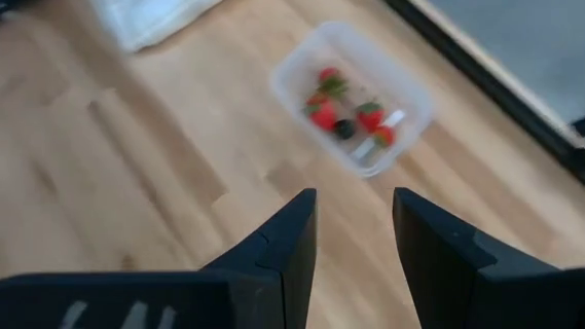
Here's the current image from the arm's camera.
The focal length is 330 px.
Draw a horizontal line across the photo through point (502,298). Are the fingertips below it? No.
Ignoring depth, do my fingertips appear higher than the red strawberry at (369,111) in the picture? No.
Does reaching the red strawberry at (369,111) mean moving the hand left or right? In the photo, the red strawberry at (369,111) is found to the right of the gripper.
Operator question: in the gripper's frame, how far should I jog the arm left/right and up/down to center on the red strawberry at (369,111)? To center the red strawberry at (369,111) on the tool axis, the gripper moves 4.2 cm right and 4.9 cm down.
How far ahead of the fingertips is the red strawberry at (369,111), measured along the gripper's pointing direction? In the gripper's forward direction, the gap from the tips to the red strawberry at (369,111) measures 30.1 cm.
